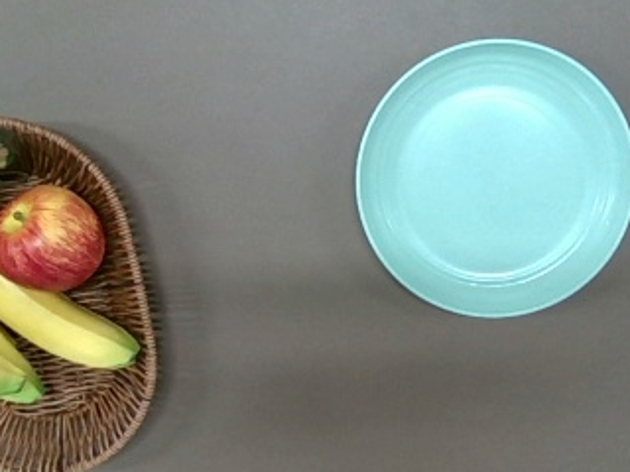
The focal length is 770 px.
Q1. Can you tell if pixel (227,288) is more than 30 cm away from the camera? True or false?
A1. true

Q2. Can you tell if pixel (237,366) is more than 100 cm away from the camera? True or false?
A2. false

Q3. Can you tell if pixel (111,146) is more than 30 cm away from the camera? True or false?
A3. true

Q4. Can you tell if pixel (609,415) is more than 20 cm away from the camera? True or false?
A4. true

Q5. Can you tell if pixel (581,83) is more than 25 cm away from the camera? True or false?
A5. true

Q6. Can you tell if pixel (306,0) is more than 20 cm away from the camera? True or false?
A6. true

